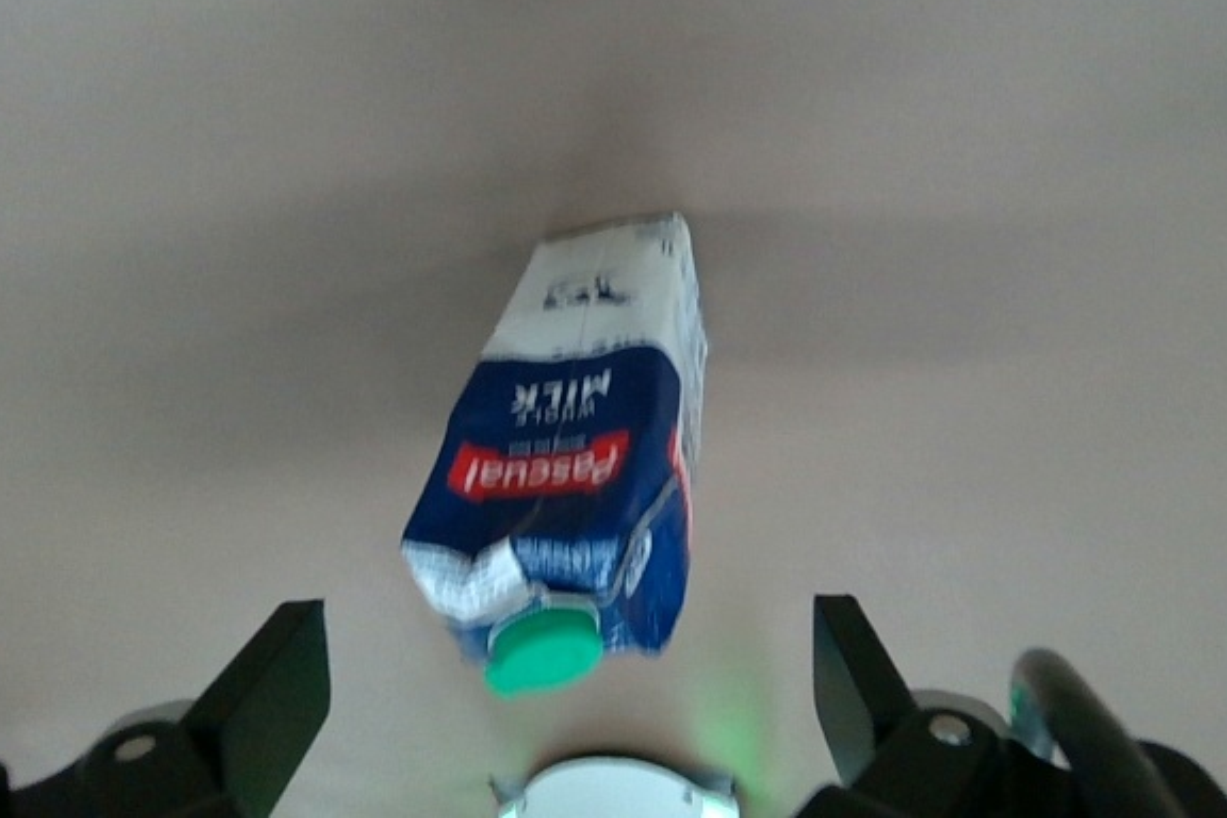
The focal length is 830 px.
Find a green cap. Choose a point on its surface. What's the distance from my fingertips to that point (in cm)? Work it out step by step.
Where the fingertips would meet: at (570, 610), depth ≈ 16.4 cm
Green cap: at (546, 648), depth ≈ 23.4 cm
Forward = object depth − fingertip depth = 23.4 − 16.4 = 7.0 cm
Right of the fingertips ≈ -1.2 cm
Down from the fingertips ≈ 3.7 cm
Distance = √(forward² + right² + down²) = √(7.0² + (-1.2)² + 3.7²) = 8.0 cm
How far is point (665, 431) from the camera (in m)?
0.260
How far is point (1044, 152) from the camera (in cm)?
35.5
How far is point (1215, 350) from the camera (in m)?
0.397
